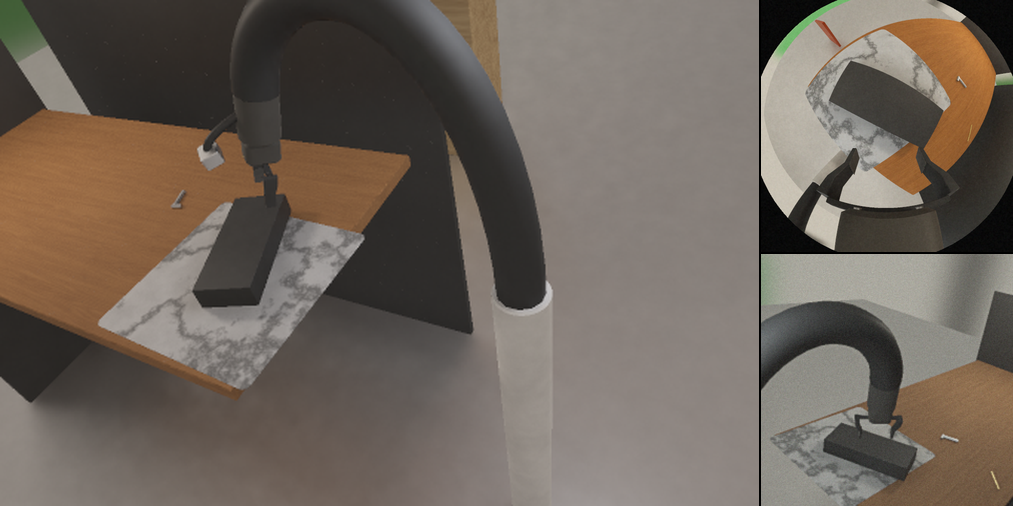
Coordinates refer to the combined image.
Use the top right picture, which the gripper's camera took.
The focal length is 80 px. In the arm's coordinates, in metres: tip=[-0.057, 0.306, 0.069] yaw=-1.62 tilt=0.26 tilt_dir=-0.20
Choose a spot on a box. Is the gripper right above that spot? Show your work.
Box: at (886, 103)
Where the gripper would land: (885, 131)
Offset right in the picture ≈ 0.003 m
Offset up in the picture ≈ 0.068 m
Picture right, in the arm's axes = (cos(yaw), sin(yaw)) = (cos(-1.62), sin(-1.62)) = (-0.049, -0.999)
Picture up, in the arm's axes = (-sin(yaw), cos(yaw)) = (0.999, -0.049)
Move = offset right * picture right + offset up * picture up = 0.003 * (-0.049, -0.999) + 0.068 * (0.999, -0.049) = (0.068, -0.006) m
New position = tip + move = (-0.057, 0.306) + (0.068, -0.006) = (0.011, 0.300) m
Length of the move = sqrt(0.068^2 + (-0.006)^2) = 0.068 m
Lined up (within 0.02 m)? 0.068 >= 0.02, so no
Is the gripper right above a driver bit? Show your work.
Driver bit: at (969, 133)
Where the gripper would land: (885, 131)
Offset right in the picture ≈ 0.363 m
Offset up in the picture ≈ -0.025 m
Picture right, in the arm's axes = (cos(yaw), sin(yaw)) = (cos(-1.62), sin(-1.62)) = (-0.049, -0.999)
Picture up, in the arm's axes = (-sin(yaw), cos(yaw)) = (0.999, -0.049)
Move = offset right * picture right + offset up * picture up = 0.363 * (-0.049, -0.999) + (-0.025) * (0.999, -0.049) = (-0.043, -0.361) m
New position = tip + move = (-0.057, 0.306) + (-0.043, -0.361) = (-0.100, -0.055) m
Length of the move = sqrt((-0.043)^2 + (-0.361)^2) = 0.364 m
Lined up (within 0.02 m)? 0.364 >= 0.02, so no
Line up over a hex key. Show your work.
Hex key: at (960, 80)
Where the gripper would land: (885, 131)
Offset right in the picture ≈ 0.280 m
Offset up in the picture ≈ 0.179 m
Picture right, in the arm's axes = (cos(yaw), sin(yaw)) = (cos(-1.62), sin(-1.62)) = (-0.049, -0.999)
Picture up, in the arm's axes = (-sin(yaw), cos(yaw)) = (0.999, -0.049)
Move = offset right * picture right + offset up * picture up = 0.280 * (-0.049, -0.999) + 0.179 * (0.999, -0.049) = (0.165, -0.288) m
New position = tip + move = (-0.057, 0.306) + (0.165, -0.288) = (0.108, 0.018) m
Length of the move = sqrt(0.165^2 + (-0.288)^2) = 0.332 m
Lined up before the move (within 0.02 m)? 0.332 >= 0.02, so no
